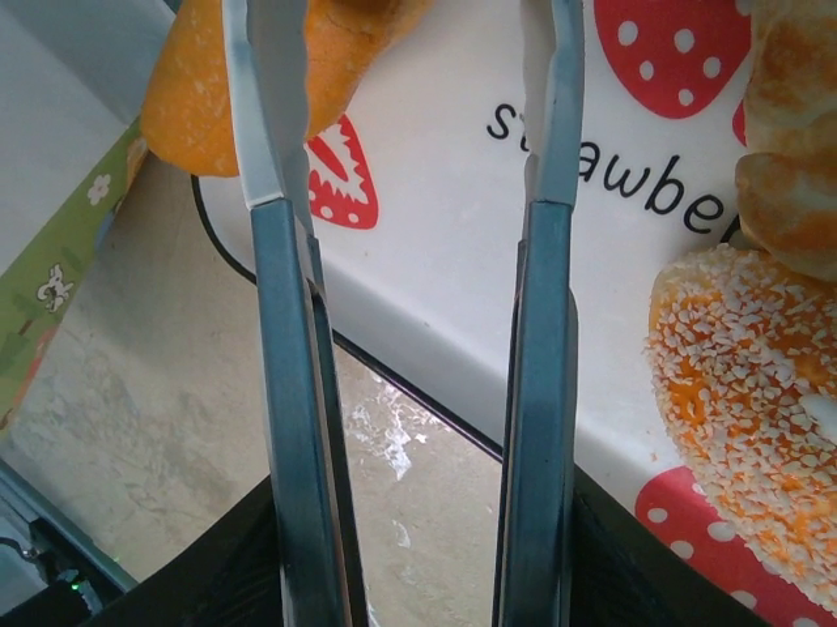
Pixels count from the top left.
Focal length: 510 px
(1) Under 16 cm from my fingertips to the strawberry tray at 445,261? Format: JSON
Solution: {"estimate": true}
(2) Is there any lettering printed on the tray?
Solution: Yes, black lettering
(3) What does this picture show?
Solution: A gripper's two jaws reach over a white tray with red strawberry designs, which holds several bread-like items, on a worn beige surface.
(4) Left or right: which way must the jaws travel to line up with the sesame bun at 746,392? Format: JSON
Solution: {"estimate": "right"}
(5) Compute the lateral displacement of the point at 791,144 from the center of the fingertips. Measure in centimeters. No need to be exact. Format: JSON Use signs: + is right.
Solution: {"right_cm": 7}
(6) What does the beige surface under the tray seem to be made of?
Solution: Stone or concrete
